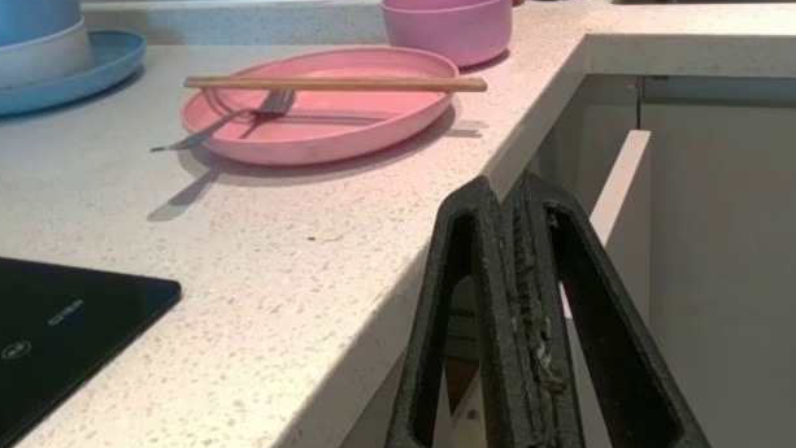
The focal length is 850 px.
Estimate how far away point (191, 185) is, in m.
0.550
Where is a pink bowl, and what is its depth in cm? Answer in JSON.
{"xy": [446, 16], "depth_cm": 68.5}
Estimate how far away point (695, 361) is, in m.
0.943
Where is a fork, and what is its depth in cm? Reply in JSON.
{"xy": [278, 100], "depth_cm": 66.2}
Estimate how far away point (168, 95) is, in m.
0.733
